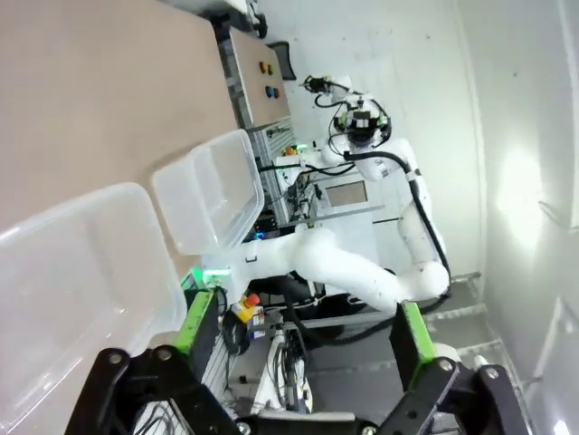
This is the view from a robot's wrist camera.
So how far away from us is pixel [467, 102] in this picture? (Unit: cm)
Pixel [467, 102] sits about 256.4 cm away.
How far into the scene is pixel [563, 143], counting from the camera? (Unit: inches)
It's 59.6 in away.
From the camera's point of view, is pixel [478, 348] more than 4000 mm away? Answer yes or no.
No.
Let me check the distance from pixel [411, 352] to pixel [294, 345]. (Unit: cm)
About 126.6 cm.
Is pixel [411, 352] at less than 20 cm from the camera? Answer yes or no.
Yes.
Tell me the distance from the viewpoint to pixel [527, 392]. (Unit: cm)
Close to 203.3 cm.
